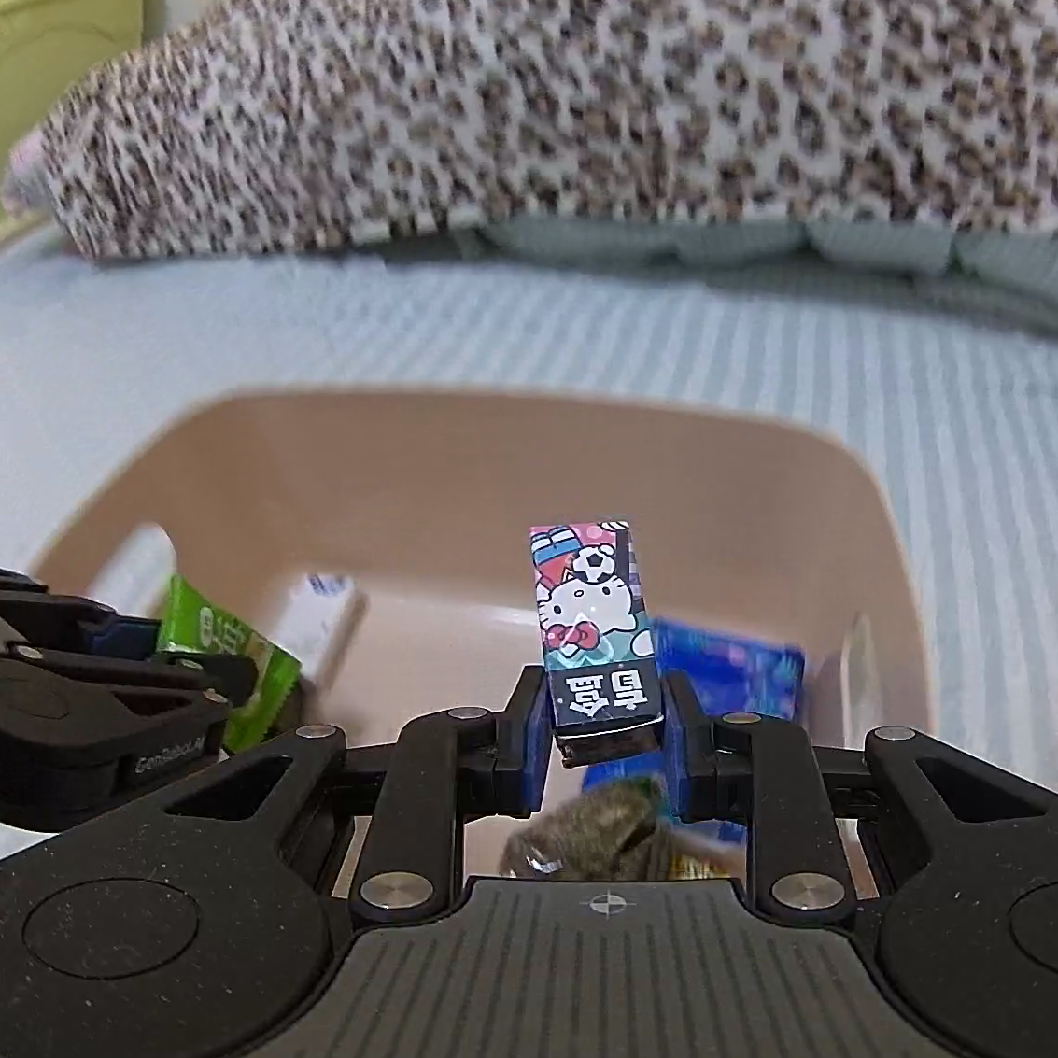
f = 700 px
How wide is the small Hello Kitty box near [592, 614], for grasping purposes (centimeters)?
2
